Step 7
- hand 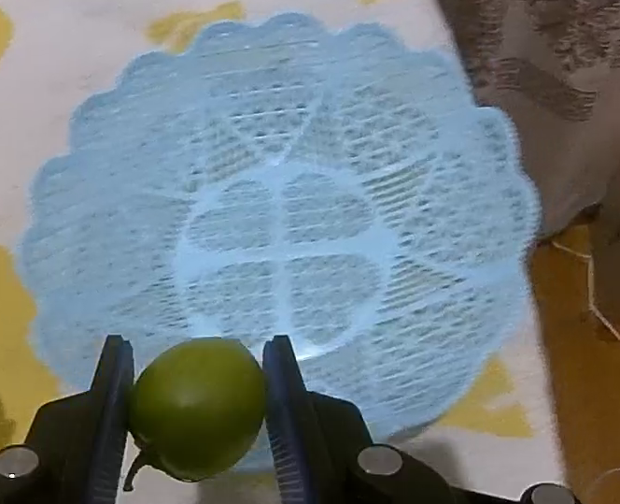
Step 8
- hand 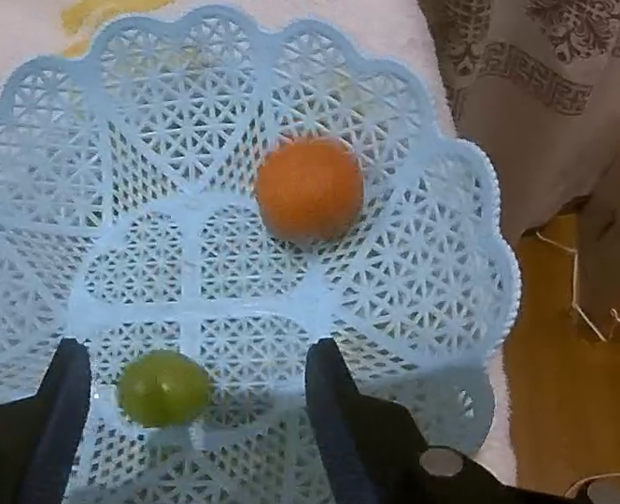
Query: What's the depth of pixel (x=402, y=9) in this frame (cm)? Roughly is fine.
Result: 28 cm
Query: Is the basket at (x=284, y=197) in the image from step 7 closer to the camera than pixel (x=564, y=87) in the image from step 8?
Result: yes
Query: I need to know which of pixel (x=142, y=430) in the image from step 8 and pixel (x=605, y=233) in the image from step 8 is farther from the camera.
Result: pixel (x=605, y=233) in the image from step 8
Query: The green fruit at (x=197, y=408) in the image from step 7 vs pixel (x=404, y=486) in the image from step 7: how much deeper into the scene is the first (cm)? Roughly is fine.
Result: 3 cm
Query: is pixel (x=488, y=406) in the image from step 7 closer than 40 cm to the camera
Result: yes
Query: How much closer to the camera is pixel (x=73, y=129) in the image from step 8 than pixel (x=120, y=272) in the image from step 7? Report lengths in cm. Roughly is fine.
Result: 4 cm
